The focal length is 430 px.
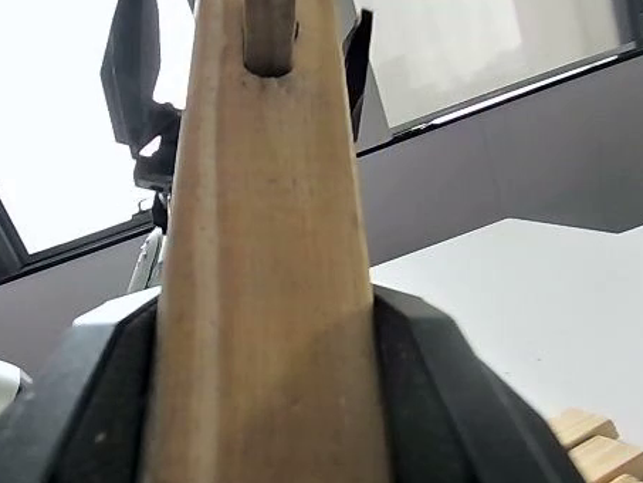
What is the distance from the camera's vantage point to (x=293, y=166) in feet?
0.324

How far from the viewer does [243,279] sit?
0.087m

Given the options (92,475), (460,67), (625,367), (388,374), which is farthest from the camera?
(460,67)

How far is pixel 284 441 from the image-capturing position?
76 millimetres

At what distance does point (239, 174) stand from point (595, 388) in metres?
0.448

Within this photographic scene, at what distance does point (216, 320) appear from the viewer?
83 millimetres

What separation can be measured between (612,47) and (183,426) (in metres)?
2.132

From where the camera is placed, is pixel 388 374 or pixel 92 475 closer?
pixel 92 475

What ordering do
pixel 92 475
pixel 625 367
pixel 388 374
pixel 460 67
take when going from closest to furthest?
pixel 92 475
pixel 388 374
pixel 625 367
pixel 460 67

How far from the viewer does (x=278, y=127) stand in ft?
0.336

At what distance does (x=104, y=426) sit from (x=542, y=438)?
0.209 feet

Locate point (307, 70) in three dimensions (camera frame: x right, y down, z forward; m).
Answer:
(-0.004, -0.043, 0.112)

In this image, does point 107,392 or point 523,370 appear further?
point 523,370

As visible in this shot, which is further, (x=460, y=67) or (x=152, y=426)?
(x=460, y=67)

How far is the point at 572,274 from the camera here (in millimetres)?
647

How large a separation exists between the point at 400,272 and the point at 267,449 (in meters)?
0.795

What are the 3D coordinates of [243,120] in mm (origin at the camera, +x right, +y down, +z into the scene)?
(-18, -28, 102)

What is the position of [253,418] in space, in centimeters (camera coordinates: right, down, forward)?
(-1.3, 3.3, 7.7)

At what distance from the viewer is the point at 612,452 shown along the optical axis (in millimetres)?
319

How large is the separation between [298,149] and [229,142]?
0.016m

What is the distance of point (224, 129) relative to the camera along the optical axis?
0.329 ft

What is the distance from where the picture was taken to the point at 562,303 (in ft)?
1.897
